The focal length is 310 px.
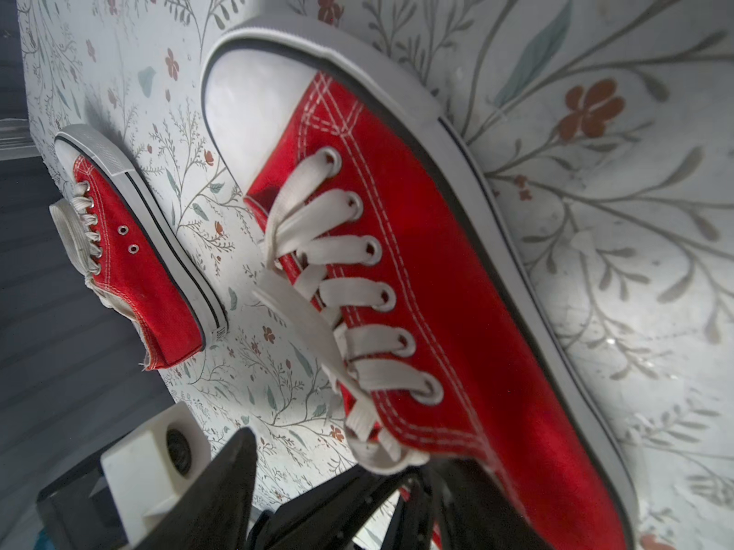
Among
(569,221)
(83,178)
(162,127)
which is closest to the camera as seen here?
(569,221)

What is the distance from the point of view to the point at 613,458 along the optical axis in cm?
12.1

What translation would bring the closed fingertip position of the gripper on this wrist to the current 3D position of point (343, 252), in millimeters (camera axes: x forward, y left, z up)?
(13, 3, 57)

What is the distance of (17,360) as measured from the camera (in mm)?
468

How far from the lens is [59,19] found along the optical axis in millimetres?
276

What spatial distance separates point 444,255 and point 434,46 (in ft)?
0.24

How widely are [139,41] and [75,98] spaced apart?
19.9 cm

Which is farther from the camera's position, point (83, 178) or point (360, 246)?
point (83, 178)

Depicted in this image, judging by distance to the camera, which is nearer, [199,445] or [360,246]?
[360,246]

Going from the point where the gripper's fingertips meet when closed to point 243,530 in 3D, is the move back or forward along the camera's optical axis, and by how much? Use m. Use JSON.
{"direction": "back", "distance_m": 0.034}

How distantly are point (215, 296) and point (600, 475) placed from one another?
0.29 metres

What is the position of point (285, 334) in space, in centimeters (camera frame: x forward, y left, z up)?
(24.8, 6.8, -4.5)

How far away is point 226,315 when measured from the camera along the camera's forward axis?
0.30 metres

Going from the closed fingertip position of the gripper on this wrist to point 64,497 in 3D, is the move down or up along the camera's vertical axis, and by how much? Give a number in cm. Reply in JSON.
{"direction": "down", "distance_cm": 2.4}

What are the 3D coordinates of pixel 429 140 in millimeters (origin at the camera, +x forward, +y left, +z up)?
(101, -20, 40)

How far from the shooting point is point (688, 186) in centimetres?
9.2

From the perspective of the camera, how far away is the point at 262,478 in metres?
0.08

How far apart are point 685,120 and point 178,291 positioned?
12.79 inches

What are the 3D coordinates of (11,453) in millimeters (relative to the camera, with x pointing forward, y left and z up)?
(444, 551, -259)

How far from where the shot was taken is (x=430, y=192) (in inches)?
4.00

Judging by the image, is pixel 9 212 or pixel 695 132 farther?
pixel 9 212

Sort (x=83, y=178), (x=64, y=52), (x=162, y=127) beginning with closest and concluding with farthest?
(x=162, y=127), (x=83, y=178), (x=64, y=52)

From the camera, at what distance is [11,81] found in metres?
0.42

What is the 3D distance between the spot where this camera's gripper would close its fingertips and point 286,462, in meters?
0.31

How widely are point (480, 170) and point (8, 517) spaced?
2.482ft

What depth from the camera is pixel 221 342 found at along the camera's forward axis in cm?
33.1
